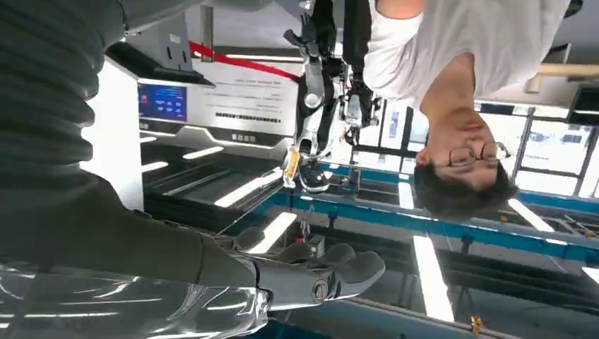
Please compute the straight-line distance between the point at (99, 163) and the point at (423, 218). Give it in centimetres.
422.6 cm
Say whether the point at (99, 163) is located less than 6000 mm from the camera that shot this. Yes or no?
yes
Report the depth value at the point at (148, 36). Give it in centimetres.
120.2 cm
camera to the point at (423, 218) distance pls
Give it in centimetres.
452.3 cm
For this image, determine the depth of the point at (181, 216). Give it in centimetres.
414.7 cm
